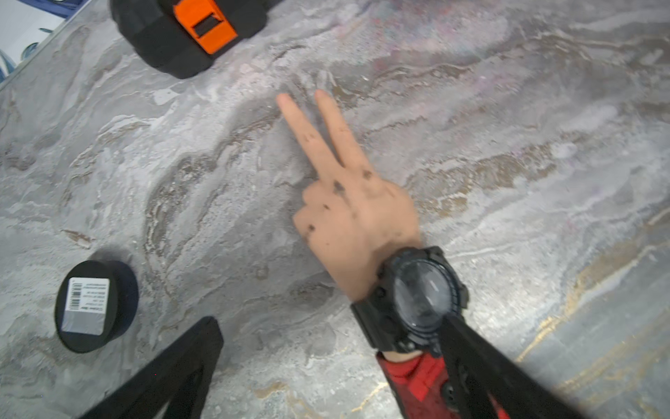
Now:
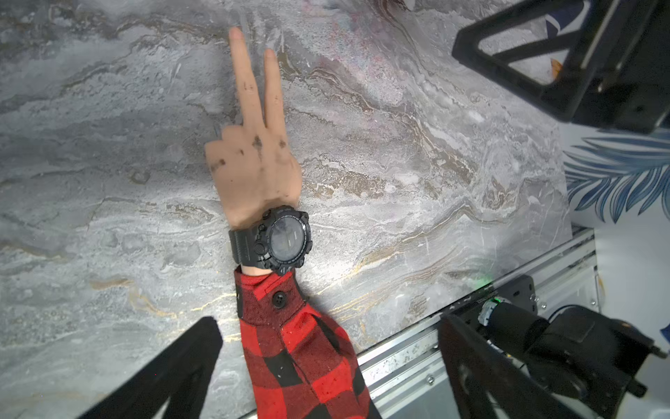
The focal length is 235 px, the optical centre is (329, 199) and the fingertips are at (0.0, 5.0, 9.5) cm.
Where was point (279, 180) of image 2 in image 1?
[381, 219]
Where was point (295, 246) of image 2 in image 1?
[440, 302]
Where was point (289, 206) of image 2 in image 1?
[408, 248]
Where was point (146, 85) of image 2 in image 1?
[243, 189]
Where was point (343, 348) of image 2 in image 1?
out of view
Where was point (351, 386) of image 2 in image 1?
out of view
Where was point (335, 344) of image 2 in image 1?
out of view
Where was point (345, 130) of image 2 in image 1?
[444, 115]
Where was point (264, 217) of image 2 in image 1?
[379, 276]
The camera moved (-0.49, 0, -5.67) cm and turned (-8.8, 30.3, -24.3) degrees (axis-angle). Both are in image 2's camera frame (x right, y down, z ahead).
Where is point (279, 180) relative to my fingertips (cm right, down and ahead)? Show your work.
Match in image 1: (381, 219)
Lens distortion: small
With the camera's turn undone = (381, 219) rotated by (8.8, -30.3, 24.3) degrees = (252, 176)
Disparity in x = 252 - 279 = -27 px
Pixels from centre = 252 - 329 = -77 px
Depth = (focal length · move right - pixels from centre · move ahead) / disparity = (235 · (-0.49) - (-77) · (-5.67)) / (-27) = (-115.15 - 436.59) / (-27) = -551.74 / (-27) = 20.4 cm
Right of the camera ≈ -4.4 cm
Down from the camera ≈ -1.5 cm
From the fingertips = (right, down, depth) - fingertips = (-4.4, -1.5, 20.4) - (0.0, 5.0, 9.5) = (-4.4, -6.5, 10.9) cm
Between the fingers? no
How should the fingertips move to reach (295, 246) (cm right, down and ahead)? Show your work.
Match in image 1: (440, 302)
Lens distortion: small, but non-square pixels can throw off triangulation
Depth ≈ 20.1 cm
Right of the camera ≈ -3.0 cm
Down from the camera ≈ 3.8 cm
From the fingertips = (right, down, depth) - fingertips = (-3.0, 3.8, 20.1) - (0.0, 5.0, 9.5) = (-3.0, -1.2, 10.6) cm
Between the fingers? no
